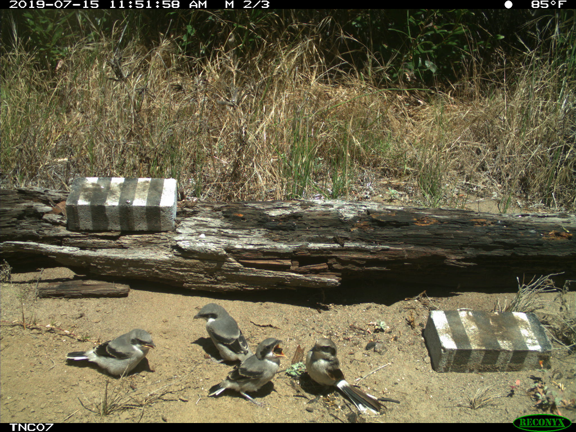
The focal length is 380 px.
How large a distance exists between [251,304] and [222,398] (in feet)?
3.14

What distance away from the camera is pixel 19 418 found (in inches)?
83.7

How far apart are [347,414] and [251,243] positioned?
137 cm

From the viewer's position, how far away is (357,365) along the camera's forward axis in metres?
2.69

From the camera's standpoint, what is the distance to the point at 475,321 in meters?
2.77

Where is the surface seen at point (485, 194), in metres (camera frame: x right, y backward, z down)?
(2.41, -4.61, -0.26)

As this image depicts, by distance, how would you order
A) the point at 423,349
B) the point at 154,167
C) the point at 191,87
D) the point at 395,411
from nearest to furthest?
1. the point at 395,411
2. the point at 423,349
3. the point at 154,167
4. the point at 191,87

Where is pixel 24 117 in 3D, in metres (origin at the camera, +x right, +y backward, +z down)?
(-3.13, -4.48, -1.17)

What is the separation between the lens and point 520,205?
4410mm

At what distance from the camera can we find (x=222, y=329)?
2561mm

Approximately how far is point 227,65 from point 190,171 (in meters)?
1.99

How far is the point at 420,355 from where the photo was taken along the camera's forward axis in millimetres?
2787

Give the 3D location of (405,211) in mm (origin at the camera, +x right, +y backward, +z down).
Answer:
(1002, -3203, -39)

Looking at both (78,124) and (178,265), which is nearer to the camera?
(178,265)

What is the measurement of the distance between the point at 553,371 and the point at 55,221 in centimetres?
385

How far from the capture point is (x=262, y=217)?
315cm

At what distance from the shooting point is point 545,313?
3078 millimetres

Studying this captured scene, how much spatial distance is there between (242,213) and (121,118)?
240 centimetres

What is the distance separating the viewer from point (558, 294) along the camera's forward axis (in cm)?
326

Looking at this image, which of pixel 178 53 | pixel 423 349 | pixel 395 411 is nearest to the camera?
pixel 395 411

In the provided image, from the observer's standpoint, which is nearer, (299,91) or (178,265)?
(178,265)

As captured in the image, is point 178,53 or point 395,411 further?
point 178,53

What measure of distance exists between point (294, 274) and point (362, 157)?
8.14 ft
